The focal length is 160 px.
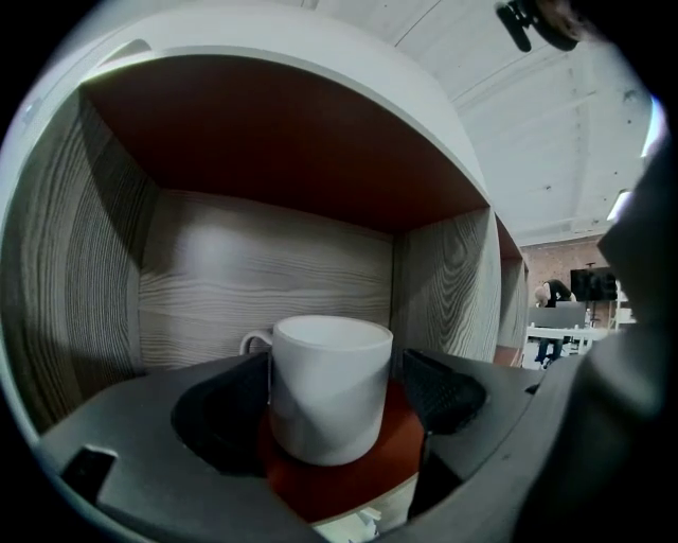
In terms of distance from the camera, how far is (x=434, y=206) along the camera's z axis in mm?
129

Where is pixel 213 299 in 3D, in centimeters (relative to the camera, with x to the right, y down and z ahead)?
(-12.2, 2.7, 13.1)

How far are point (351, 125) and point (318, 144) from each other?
0.024m

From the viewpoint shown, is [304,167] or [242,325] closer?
[304,167]

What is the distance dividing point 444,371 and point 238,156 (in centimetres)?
16.5

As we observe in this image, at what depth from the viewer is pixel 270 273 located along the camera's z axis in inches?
6.17

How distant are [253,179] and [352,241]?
128 mm

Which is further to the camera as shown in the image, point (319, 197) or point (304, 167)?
point (319, 197)

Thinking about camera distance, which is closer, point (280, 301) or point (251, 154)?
point (251, 154)

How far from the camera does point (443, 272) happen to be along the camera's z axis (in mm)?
150

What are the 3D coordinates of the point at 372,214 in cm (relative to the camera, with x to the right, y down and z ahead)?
(3.7, -6.3, 16.7)

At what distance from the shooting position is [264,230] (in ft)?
0.506

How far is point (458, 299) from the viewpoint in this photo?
0.435ft

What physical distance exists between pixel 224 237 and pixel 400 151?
16.6 centimetres

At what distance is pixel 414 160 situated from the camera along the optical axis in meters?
0.082

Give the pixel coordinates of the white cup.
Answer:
[329,386]

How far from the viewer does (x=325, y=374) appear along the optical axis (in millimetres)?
58

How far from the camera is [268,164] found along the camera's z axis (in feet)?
0.318
